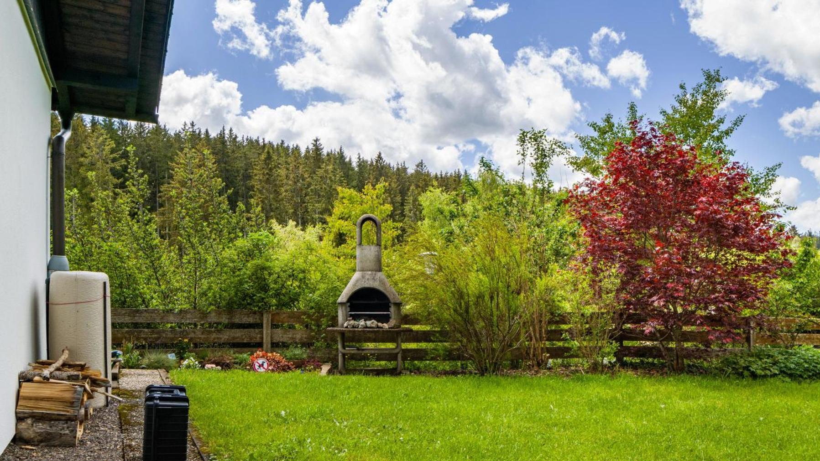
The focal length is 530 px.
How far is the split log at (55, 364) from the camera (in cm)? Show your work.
Edges: (67, 349), (42, 379)
Physical size ≈ 33.8 cm
Apparent size = √((67 − 42)² + (379 − 349)²) = 39 px
Distance from the camera = focal length × physical size ÷ apparent size = 530 × 33.8 ÷ 39 = 459.3 cm
